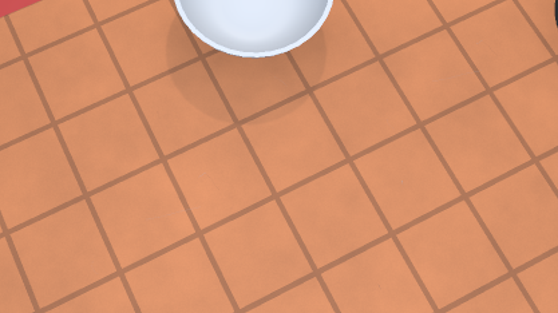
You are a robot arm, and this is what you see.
Operator: From the camera's point of view, is the spot at pixel (147,23) more than 500 millimeters away?
Robot: Nope.
Operator: distance from camera to the spot at pixel (158,147), in millimeters?
Robot: 361 millimeters.
Operator: Is the spot at pixel (309,142) less than 210 millimeters from the camera?
Robot: Nope.
Operator: What depth does the camera see the spot at pixel (430,159) at, in millimeters?
Robot: 375 millimeters.
Operator: please estimate depth for the spot at pixel (439,153)
Give it in millimeters.
Robot: 377 millimeters.
Operator: Looking at this photo, what's the depth of the spot at pixel (213,210), in millimeters?
Robot: 353 millimeters.
Operator: Let me know the depth of the spot at pixel (344,245). Give it in millimeters.
Robot: 355 millimeters.
